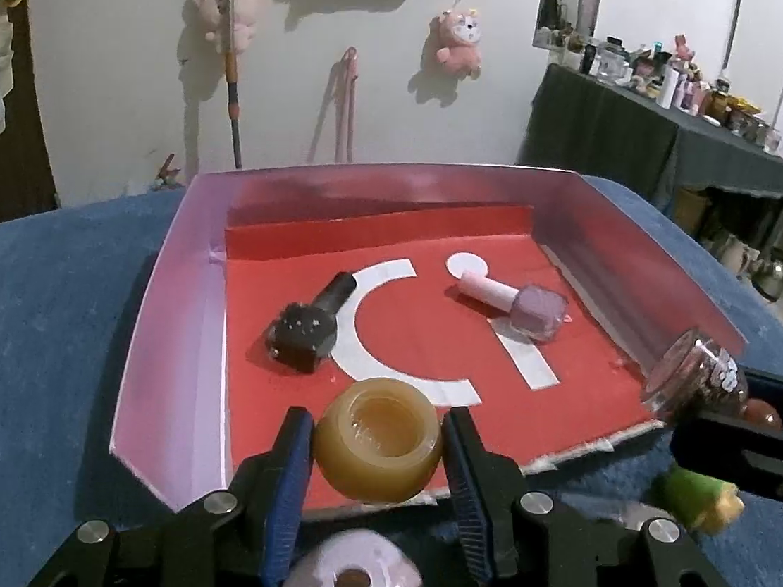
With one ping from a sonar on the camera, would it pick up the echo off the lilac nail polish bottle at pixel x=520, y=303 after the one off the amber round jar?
Yes
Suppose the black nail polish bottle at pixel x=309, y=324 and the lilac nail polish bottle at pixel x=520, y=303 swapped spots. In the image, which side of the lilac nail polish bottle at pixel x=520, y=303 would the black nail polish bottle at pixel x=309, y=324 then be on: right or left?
Right
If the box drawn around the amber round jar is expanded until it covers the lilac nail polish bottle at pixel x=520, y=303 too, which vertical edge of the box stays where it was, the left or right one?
Left
